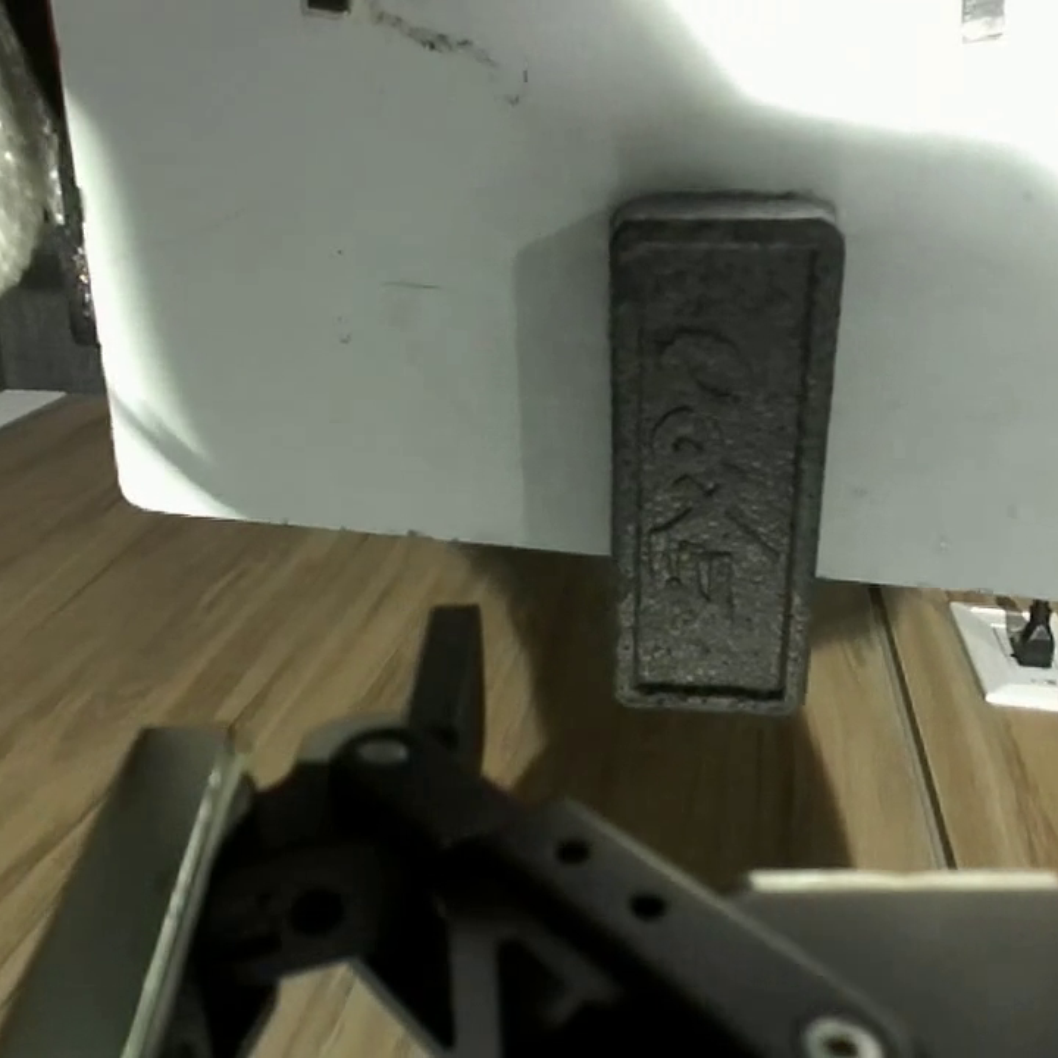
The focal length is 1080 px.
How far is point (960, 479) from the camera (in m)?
0.27
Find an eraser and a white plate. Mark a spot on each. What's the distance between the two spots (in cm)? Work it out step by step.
Eraser: at (722, 472), depth: about 24.8 cm
White plate: at (1023, 688), depth: about 77.0 cm
Difference in the image plane: about 30.9 cm
Depth difference = 77.0 - 24.8 = 52.2 cm
Distance = sqrt(difference in the image plane^2 + depth difference^2) = sqrt(30.9^2 + 52.2^2) = 60.7 cm
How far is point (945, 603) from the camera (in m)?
0.90
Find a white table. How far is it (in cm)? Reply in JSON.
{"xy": [309, 354], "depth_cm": 28.2}
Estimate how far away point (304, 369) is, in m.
0.28
